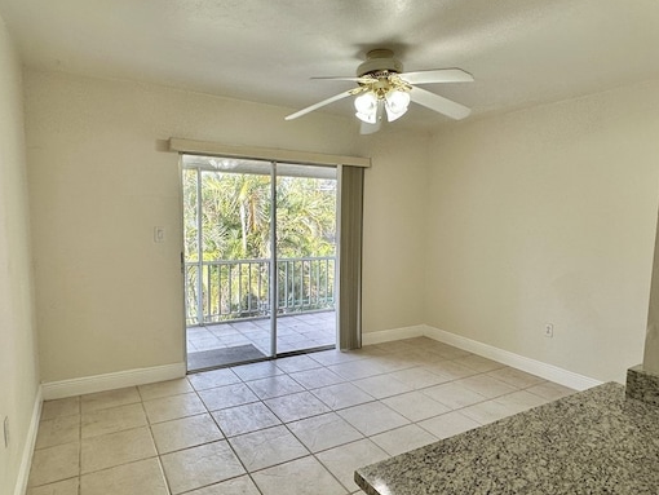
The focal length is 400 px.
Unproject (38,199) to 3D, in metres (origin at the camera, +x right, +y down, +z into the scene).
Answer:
(-2.05, -0.33, 2.77)

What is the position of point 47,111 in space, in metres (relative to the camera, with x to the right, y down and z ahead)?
(-1.97, -0.94, 2.77)

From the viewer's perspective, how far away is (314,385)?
328 centimetres

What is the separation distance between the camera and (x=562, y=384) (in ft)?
11.1

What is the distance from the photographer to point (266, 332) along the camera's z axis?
195 inches

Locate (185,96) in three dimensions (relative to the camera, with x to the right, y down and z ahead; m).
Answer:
(-1.16, -1.21, 3.23)

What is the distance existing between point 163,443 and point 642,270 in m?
3.43

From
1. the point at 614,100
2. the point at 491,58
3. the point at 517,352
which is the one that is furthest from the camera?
the point at 517,352

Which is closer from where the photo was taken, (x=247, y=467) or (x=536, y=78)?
(x=247, y=467)

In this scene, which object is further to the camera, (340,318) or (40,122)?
(340,318)

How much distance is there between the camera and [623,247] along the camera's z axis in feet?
9.89

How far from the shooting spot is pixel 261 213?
527cm

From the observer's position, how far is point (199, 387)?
3.20 meters

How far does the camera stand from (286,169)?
4868 mm

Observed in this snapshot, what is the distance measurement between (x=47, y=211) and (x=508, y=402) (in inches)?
144

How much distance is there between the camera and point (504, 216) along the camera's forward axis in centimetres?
382

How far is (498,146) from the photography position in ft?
12.6

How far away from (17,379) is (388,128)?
3689 mm

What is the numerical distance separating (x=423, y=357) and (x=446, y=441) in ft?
10.3

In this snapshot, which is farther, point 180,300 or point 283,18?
point 180,300

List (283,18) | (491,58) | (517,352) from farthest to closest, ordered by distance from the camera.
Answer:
(517,352)
(491,58)
(283,18)

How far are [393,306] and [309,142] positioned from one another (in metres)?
2.02

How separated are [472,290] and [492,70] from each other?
2.19 metres
